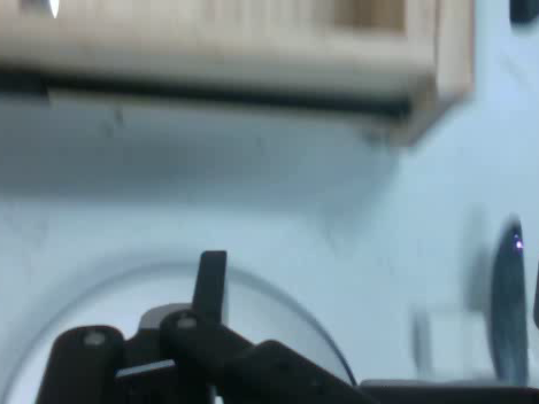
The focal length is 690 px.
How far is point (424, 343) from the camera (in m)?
0.370
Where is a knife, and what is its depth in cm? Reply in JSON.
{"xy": [508, 321], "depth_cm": 35.9}
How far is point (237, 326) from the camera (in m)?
0.363
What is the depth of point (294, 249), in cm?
38.2
